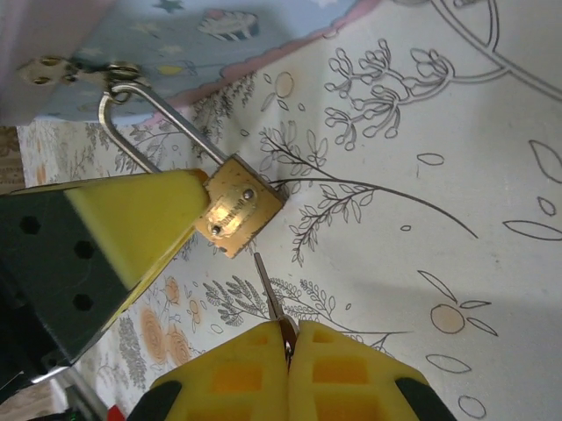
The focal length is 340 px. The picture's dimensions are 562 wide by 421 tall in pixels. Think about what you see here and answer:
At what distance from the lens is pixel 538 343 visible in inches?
2.93

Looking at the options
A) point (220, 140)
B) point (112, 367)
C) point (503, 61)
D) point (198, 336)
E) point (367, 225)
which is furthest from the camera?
point (112, 367)

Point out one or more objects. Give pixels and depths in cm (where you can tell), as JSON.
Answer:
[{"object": "pale-blue tin", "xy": [176, 45]}, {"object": "floral tabletop", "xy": [439, 175], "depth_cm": 8.6}, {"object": "padlock", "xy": [239, 210], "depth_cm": 12.1}, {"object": "thin silvery key", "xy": [268, 294]}]

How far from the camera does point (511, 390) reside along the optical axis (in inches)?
3.13

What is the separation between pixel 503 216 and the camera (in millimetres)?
77

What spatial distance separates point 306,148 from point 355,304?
2.12 inches

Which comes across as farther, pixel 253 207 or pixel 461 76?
pixel 253 207

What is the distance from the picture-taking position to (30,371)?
11.3 centimetres

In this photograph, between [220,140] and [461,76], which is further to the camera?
[220,140]

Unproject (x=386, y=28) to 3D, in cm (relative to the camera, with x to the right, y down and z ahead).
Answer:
(2.8, -4.9, 9.1)

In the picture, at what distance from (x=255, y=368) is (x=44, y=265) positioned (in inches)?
2.95

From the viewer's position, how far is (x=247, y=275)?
0.494 feet

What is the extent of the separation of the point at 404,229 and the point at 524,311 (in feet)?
0.108

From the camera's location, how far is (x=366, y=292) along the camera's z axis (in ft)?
0.347

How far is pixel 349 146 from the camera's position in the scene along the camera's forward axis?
0.342 ft

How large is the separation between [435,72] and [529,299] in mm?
57

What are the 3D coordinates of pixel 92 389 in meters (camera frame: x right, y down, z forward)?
(-0.234, 0.221, 0.416)

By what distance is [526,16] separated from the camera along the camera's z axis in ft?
0.227
